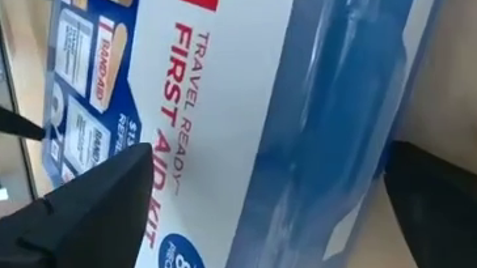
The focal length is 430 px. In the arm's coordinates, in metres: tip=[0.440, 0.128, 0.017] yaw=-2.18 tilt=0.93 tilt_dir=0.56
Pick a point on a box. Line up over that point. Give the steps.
Box: pixel (254, 56)
Going straight down, the gripper lands at: (281, 165)
Offset right in the image ≈ 0.008 m, after correcting for the viewing angle (in raw pixels, the point is left of the landing spot)
Offset up in the image ≈ 0.027 m
Image right, in the arm's axes = (cos(yaw), sin(yaw)) = (cos(-2.18), sin(-2.18)) = (-0.572, -0.820)
Image up, in the arm's axes = (-sin(yaw), cos(yaw)) = (0.820, -0.572)
Move = offset right · image right + offset up · image up = 0.008 · (-0.572, -0.820) + 0.027 · (0.820, -0.572) = (0.018, -0.022) m
New position = tip + move = (0.440, 0.128) + (0.018, -0.022) = (0.458, 0.106) m
Distance to move = √(0.018² + (-0.022)²) = 0.028 m
Lined up already (within 0.02 m)? 0.028 ≥ 0.02, so no
